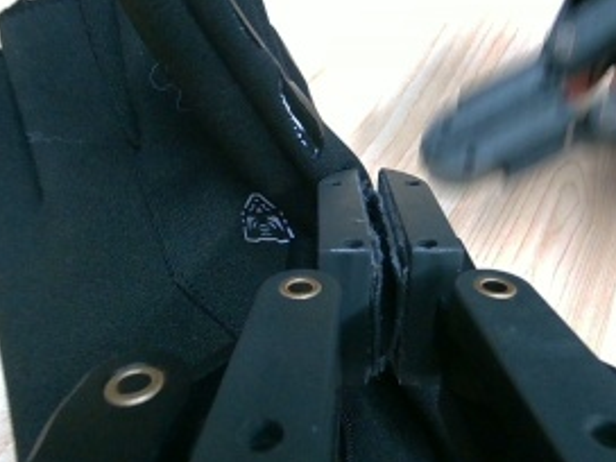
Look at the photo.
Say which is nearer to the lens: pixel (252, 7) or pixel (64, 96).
pixel (252, 7)

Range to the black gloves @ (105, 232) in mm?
124 millimetres

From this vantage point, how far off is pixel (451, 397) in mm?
78 millimetres

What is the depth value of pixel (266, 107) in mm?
120 millimetres

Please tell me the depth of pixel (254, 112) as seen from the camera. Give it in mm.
124 millimetres

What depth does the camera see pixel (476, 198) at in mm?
184 millimetres

